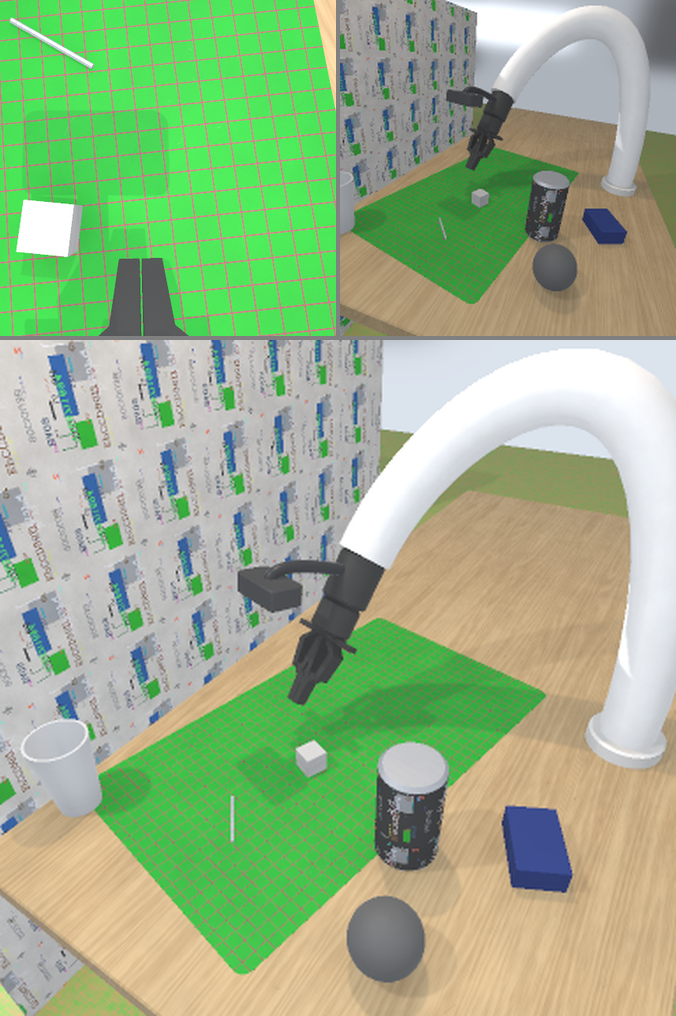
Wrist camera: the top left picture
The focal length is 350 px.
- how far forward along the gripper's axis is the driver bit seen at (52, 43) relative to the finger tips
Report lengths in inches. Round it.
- 5 inches
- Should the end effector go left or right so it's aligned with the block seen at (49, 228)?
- left
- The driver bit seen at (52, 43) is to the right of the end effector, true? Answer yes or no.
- no
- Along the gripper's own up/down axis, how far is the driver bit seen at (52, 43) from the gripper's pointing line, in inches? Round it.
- up: 3 inches
